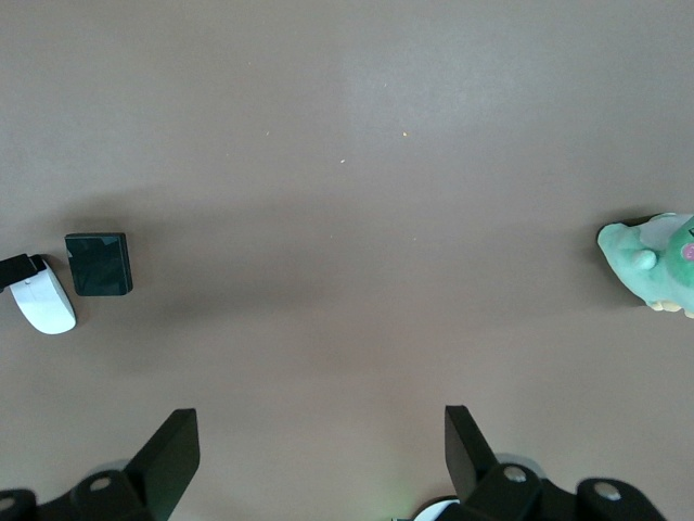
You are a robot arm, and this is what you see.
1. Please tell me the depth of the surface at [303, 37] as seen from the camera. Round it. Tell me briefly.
49 cm, roughly.
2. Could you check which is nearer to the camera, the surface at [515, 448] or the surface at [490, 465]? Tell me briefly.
The surface at [490, 465] is the nearer one.
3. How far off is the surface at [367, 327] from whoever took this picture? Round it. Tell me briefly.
59 cm or so.
